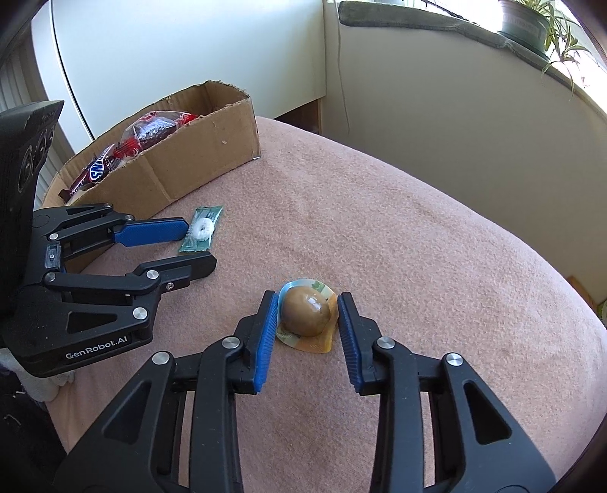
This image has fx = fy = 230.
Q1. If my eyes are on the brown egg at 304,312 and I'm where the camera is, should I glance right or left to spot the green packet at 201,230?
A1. left

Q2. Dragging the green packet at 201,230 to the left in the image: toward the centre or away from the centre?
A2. away from the centre

